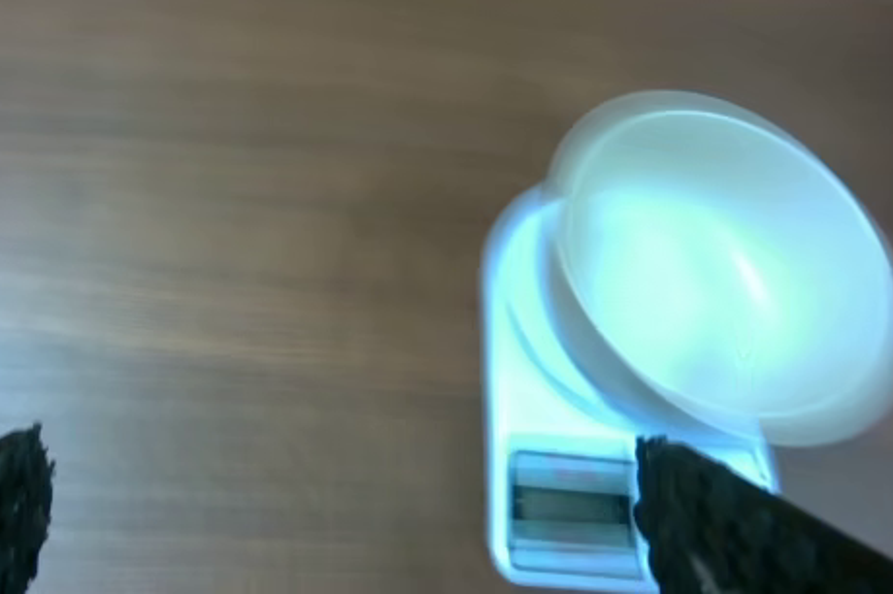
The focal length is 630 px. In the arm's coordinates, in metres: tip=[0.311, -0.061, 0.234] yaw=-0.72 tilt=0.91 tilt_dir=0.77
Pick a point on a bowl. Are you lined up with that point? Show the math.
Bowl: at (725, 264)
Where the gripper would land if lowered vertically: (300, 523)
Error right in the image ≈ 0.231 m
Error up in the image ≈ 0.134 m
Image right, in the arm's axes = (cos(yaw), sin(yaw)) = (cos(-0.72), sin(-0.72)) = (0.752, -0.659)
Image up, in the arm's axes = (-sin(yaw), cos(yaw)) = (0.659, 0.752)
Move = error right × image right + error up × image up = 0.231 × (0.752, -0.659) + 0.134 × (0.659, 0.752) = (0.262, -0.051) m
Goal = tip + move = (0.311, -0.061) + (0.262, -0.051) = (0.573, -0.112) m
Length of the move = √(0.262² + (-0.051)²) = 0.267 m
Lined up (within 0.02 m)? 0.267 ≥ 0.02, so no
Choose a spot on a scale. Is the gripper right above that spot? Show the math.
Scale: at (550, 476)
Where the gripper would land if lowered vertically: (300, 523)
Error right in the image ≈ 0.124 m
Error up in the image ≈ 0.022 m
Image right, in the arm's axes = (cos(yaw), sin(yaw)) = (cos(-0.72), sin(-0.72)) = (0.752, -0.659)
Image up, in the arm's axes = (-sin(yaw), cos(yaw)) = (0.659, 0.752)
Move = error right × image right + error up × image up = 0.124 × (0.752, -0.659) + 0.022 × (0.659, 0.752) = (0.108, -0.065) m
Goal = tip + move = (0.311, -0.061) + (0.108, -0.065) = (0.419, -0.126) m
Length of the move = √(0.108² + (-0.065)²) = 0.126 m
Lined up (within 0.02 m)? 0.126 ≥ 0.02, so no
